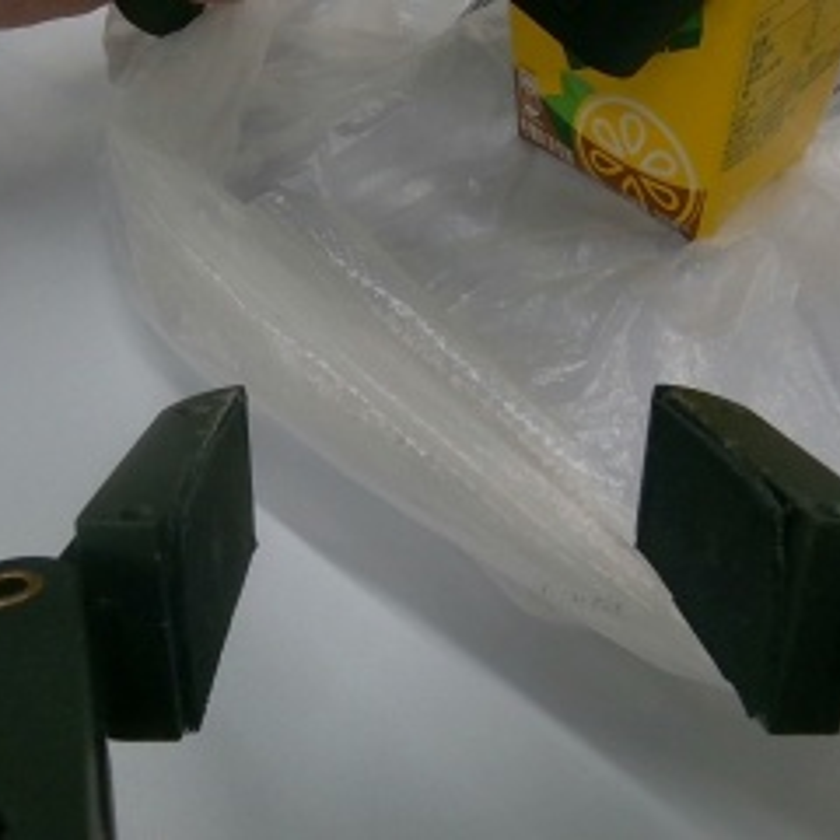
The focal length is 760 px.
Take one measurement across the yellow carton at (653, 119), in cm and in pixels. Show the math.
Actual size ≈ 7.2 cm
Endpoints: (519, 119), (817, 119)
Apparent size = 817 - 519 = 298 px
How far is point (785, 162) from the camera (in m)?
0.180
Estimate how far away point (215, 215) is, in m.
0.226
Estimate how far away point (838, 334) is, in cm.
16.4
